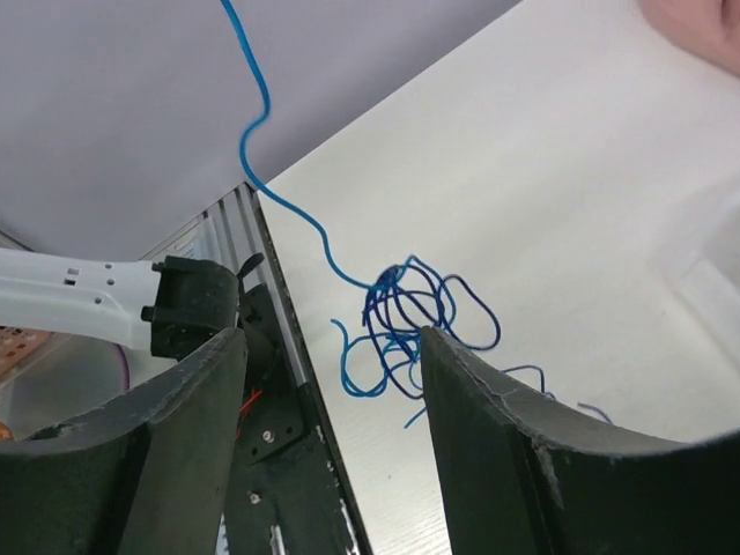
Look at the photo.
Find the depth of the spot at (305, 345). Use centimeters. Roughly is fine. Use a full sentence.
Seen from the camera, the spot at (305, 345) lies at a depth of 50cm.
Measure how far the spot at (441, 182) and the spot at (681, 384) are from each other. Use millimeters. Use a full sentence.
The spot at (441, 182) and the spot at (681, 384) are 290mm apart.
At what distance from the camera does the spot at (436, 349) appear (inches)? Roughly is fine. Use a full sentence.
The camera sees the spot at (436, 349) at a depth of 5in.
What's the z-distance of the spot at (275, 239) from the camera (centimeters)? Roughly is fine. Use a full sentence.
Relative to the camera, the spot at (275, 239) sits at a depth of 61cm.
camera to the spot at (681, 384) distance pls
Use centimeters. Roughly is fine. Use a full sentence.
The spot at (681, 384) lies at roughly 34cm from the camera.
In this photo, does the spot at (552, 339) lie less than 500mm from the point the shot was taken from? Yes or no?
Yes
